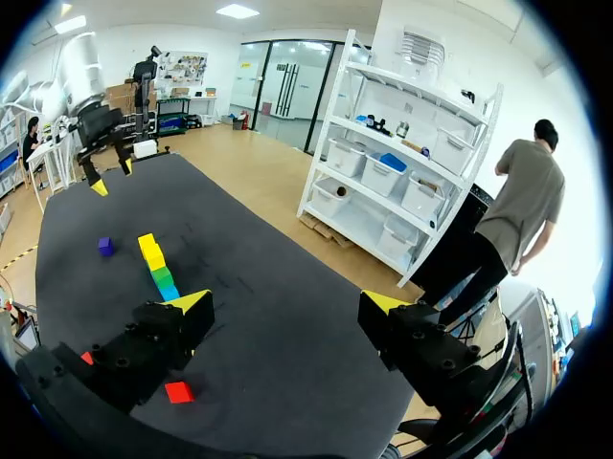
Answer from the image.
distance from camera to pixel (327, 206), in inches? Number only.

66

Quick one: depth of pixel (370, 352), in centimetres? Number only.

31

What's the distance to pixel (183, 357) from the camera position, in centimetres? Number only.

6

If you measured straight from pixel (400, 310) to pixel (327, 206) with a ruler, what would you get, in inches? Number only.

64

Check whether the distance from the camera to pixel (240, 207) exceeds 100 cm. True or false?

False

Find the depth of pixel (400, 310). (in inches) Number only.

3

